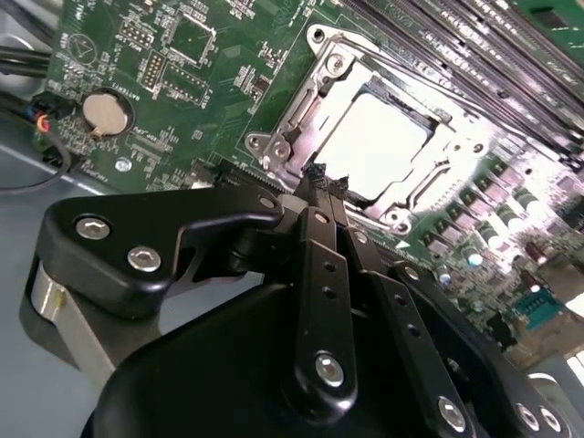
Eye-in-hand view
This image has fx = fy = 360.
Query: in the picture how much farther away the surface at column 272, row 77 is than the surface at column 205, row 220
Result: 6.9 centimeters
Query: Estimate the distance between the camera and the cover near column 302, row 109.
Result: 16.2 centimeters
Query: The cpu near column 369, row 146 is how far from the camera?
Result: 16.9 centimeters
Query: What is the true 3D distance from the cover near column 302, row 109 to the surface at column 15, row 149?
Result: 14.3 centimeters
